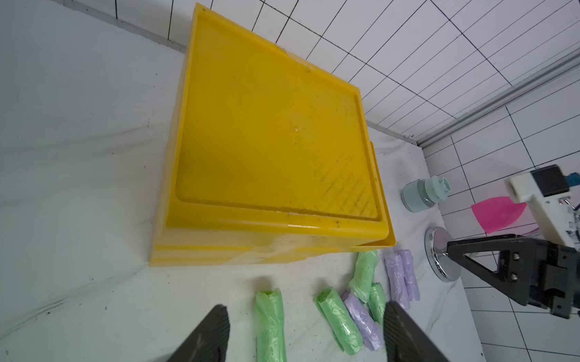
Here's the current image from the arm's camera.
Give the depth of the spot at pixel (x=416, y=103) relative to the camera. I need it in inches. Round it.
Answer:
27
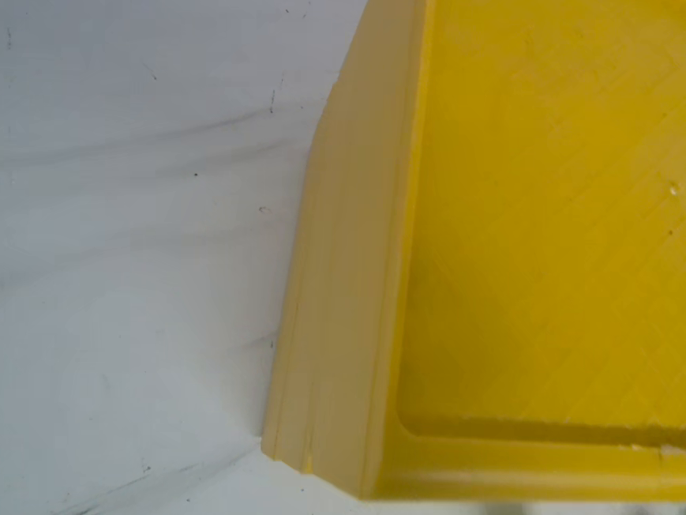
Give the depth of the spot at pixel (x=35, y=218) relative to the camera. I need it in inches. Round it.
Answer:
13
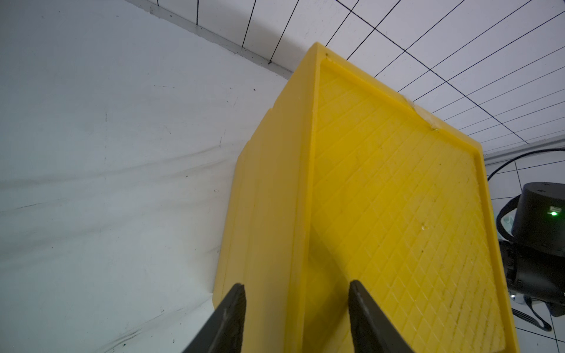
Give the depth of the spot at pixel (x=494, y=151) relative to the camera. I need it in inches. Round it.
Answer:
26
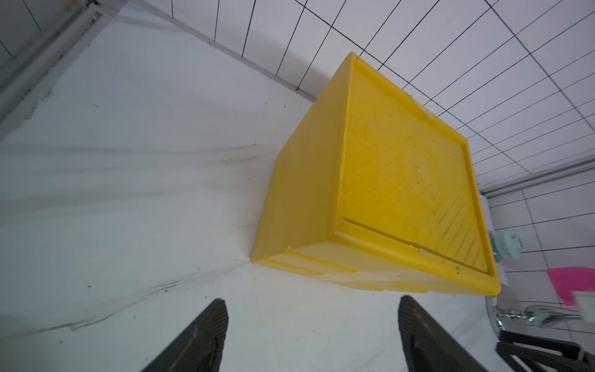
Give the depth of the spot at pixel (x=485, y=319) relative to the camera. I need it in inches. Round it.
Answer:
22
